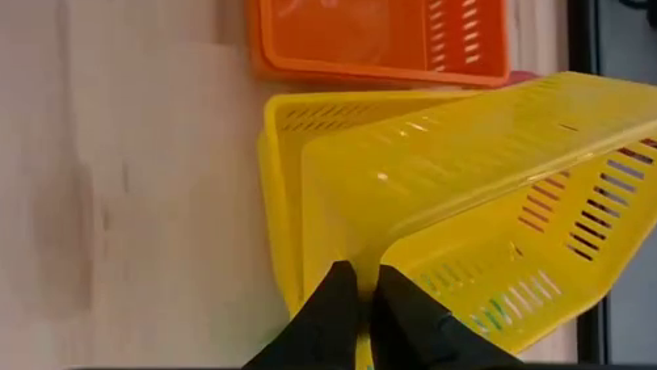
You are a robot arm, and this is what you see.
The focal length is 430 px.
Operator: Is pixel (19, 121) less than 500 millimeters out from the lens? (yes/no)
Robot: yes
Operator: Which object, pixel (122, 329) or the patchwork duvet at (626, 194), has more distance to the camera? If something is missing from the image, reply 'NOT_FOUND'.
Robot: NOT_FOUND
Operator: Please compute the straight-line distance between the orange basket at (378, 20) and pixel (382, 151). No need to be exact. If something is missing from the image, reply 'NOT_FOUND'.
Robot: Best guess: 186 millimeters.
